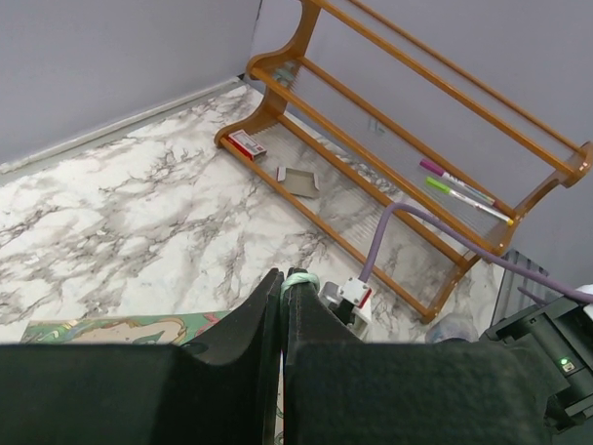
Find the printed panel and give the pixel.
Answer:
(117, 330)

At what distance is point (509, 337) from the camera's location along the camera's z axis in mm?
304

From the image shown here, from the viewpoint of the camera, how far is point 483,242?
0.544 m

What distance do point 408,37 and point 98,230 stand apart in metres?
0.541

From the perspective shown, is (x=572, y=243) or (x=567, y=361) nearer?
(x=567, y=361)

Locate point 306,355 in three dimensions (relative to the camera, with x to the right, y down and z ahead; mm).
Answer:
(1, 12, 33)

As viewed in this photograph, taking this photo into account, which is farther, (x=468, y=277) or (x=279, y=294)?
(x=468, y=277)

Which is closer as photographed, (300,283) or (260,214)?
(300,283)

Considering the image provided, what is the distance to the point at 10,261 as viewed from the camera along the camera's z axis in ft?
1.535

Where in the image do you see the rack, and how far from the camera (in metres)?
(409,137), 0.649 metres

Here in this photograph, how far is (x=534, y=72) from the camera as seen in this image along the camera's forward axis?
0.625 meters

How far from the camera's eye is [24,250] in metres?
0.482

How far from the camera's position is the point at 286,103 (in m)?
0.792

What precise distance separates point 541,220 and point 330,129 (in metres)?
0.479

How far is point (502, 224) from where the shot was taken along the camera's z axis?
1.873 feet

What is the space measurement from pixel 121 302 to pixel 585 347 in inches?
18.92

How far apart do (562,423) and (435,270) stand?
1.392 ft

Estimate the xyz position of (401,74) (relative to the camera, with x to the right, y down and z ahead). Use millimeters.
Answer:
(206, -289, 746)

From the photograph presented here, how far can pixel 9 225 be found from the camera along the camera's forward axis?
1.629 feet
